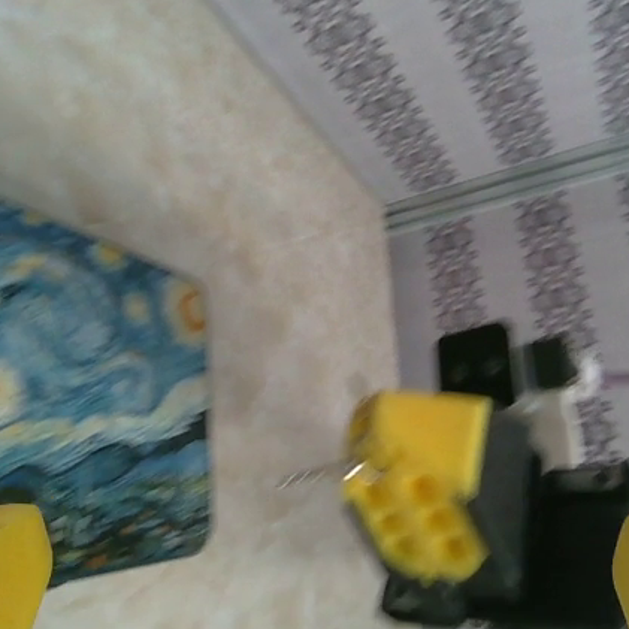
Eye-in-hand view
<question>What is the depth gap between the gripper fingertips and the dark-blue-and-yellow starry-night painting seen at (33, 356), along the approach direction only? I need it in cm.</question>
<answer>10.6 cm</answer>
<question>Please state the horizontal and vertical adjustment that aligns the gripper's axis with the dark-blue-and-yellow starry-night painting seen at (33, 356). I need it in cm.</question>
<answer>left: 10.3 cm, down: 2.6 cm</answer>
